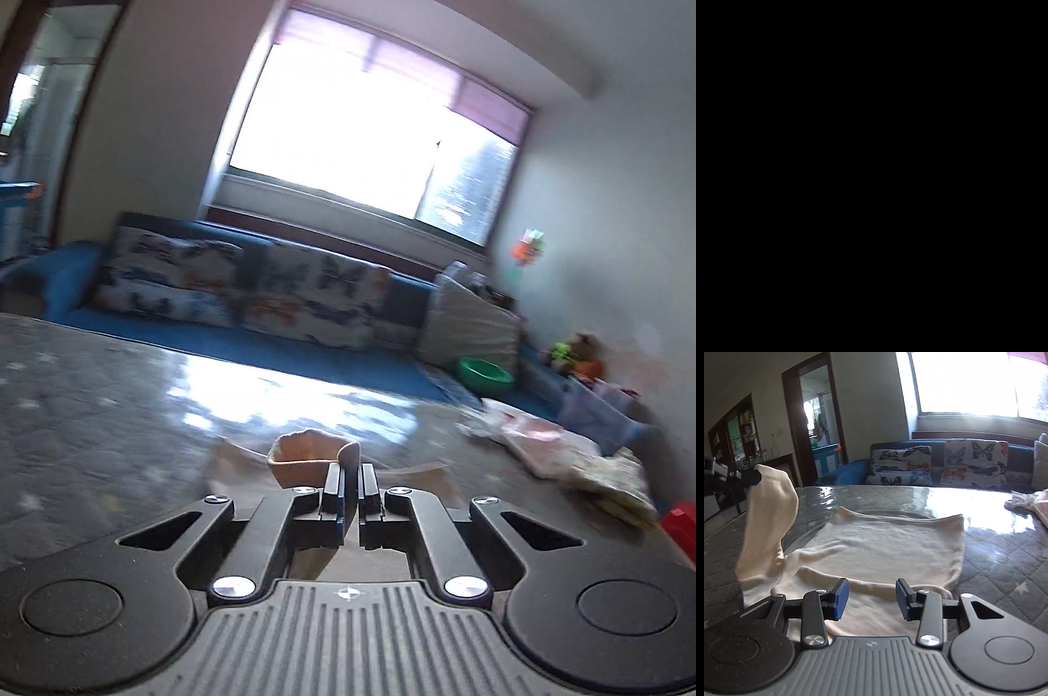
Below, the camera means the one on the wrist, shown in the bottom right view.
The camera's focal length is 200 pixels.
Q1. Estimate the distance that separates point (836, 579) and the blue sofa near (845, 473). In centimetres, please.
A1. 147.6 cm.

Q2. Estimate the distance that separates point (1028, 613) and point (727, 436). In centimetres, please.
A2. 497.4 cm.

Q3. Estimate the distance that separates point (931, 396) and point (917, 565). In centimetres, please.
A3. 271.6 cm.

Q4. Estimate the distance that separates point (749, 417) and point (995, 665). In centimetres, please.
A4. 388.8 cm.

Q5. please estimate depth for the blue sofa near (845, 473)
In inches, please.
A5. 63.9 in.

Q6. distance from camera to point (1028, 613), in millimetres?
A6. 160 mm.

